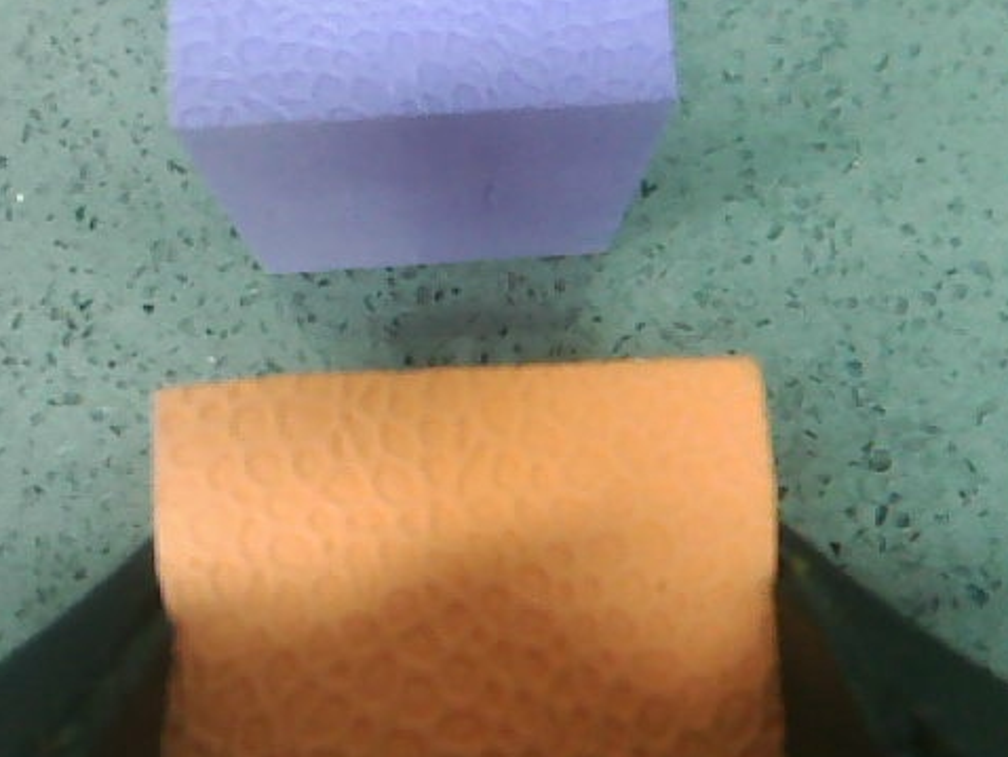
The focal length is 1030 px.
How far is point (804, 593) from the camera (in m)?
0.094
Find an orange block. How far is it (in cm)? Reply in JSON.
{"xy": [471, 595], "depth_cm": 9.7}
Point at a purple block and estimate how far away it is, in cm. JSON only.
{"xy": [424, 72], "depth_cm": 12.1}
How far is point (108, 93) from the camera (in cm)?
18.5
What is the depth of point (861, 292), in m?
0.176
